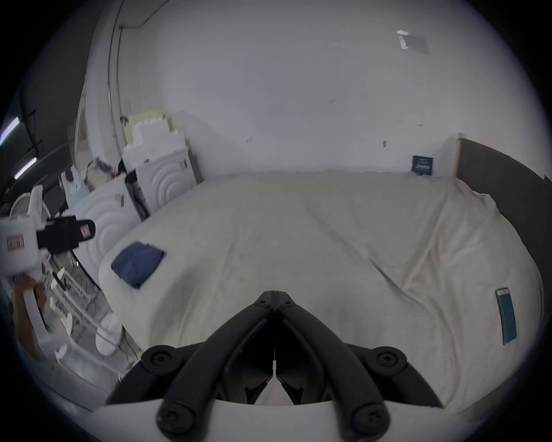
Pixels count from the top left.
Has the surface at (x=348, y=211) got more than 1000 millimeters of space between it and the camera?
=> Nope
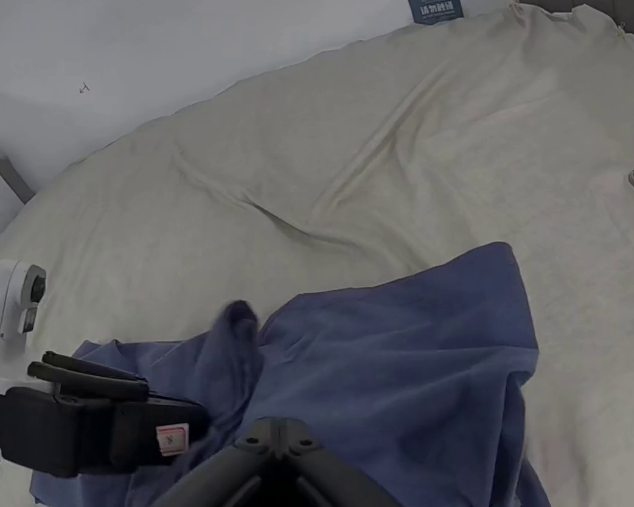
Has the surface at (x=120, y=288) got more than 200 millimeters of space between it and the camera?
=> Yep
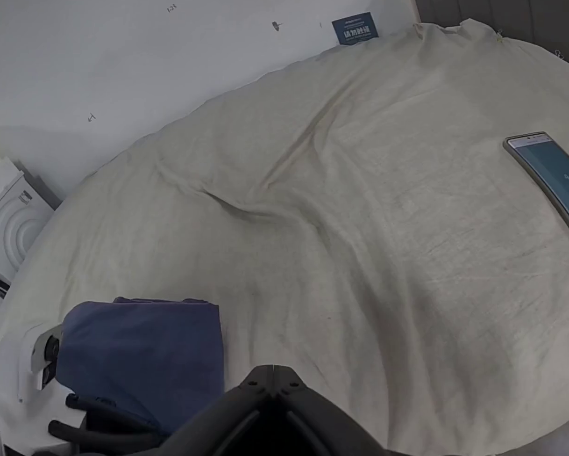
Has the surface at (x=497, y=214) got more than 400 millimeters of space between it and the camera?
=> Nope
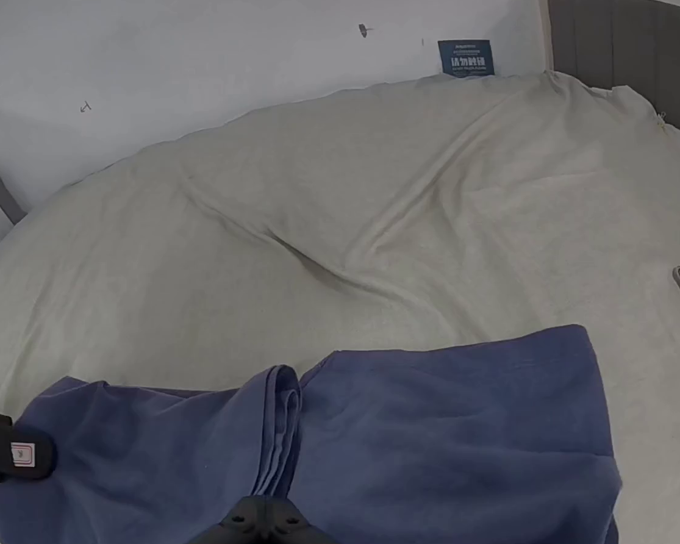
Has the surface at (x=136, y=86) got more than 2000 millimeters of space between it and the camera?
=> Nope
